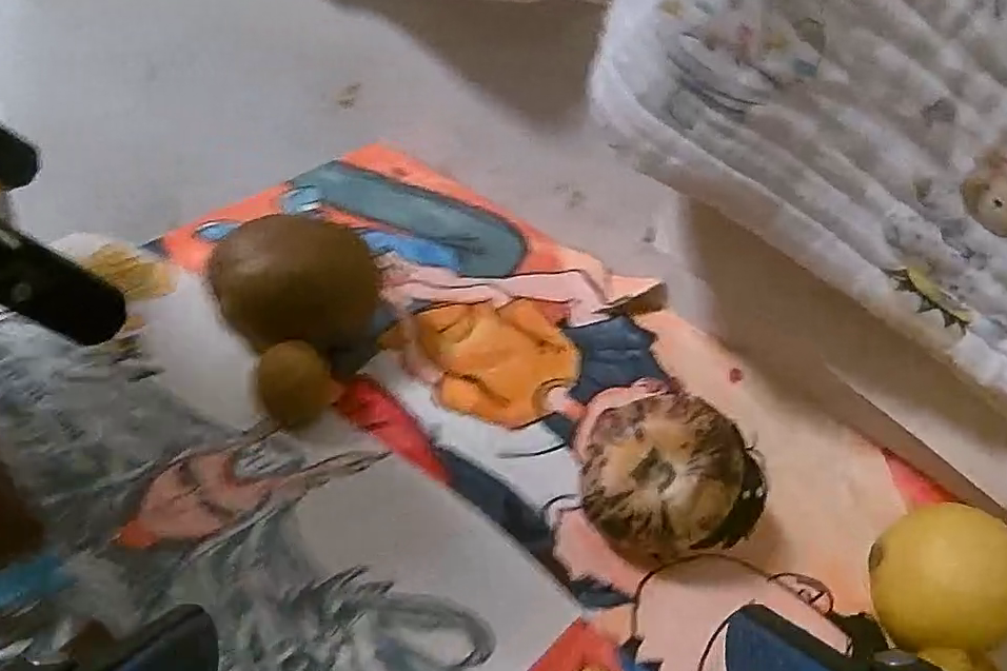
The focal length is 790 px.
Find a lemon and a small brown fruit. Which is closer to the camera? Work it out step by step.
Lemon: pixel (950, 573), depth ≈ 21.5 cm
Small brown fruit: pixel (283, 278), depth ≈ 25.9 cm
Depths: 21.5 < 25.9
Answer: lemon
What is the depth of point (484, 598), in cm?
22.3
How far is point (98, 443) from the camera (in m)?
0.232
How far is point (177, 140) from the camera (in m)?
0.534
